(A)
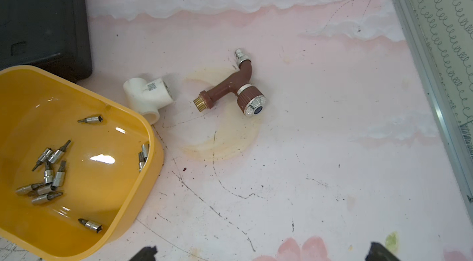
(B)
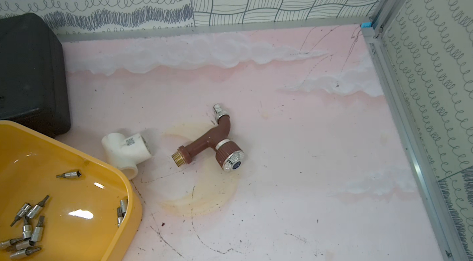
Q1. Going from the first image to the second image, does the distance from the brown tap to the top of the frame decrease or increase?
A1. Increase.

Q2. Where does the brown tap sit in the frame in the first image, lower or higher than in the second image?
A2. Higher.

